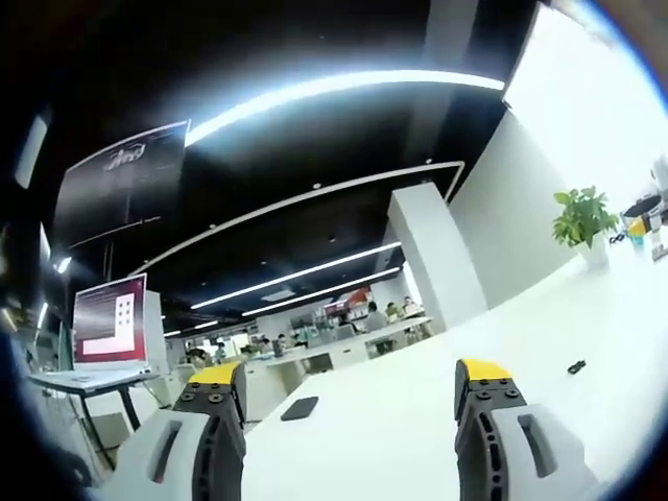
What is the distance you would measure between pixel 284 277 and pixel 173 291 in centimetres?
224.7

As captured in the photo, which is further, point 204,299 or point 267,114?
point 204,299

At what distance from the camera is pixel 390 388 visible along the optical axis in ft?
1.553

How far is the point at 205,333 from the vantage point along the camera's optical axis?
4054mm

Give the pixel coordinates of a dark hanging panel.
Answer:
(120, 183)

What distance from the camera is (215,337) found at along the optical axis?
398.5 cm

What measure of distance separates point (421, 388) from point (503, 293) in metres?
2.740

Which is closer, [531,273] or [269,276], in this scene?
[531,273]

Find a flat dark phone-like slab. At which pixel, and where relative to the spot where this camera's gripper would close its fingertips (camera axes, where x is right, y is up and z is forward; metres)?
[300, 408], offset (-0.114, -0.339, 0.360)

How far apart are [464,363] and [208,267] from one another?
363.9 centimetres

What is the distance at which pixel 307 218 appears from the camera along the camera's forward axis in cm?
281.4

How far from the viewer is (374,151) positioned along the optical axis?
208.4 centimetres

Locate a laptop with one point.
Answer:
[110, 326]

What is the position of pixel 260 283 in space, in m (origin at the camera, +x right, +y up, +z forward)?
(-1.599, -0.416, 4.000)

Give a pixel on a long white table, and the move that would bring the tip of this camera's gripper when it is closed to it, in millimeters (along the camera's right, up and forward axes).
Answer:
[418,418], offset (123, -204, 155)

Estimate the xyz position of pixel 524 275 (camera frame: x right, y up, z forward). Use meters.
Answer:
(2.070, -0.154, 1.914)

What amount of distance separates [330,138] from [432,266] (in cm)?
176.3

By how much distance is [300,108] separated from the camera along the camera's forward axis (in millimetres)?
1425

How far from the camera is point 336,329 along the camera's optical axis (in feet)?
11.194

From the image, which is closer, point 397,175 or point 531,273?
point 531,273

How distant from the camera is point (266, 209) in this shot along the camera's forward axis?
234.4 centimetres
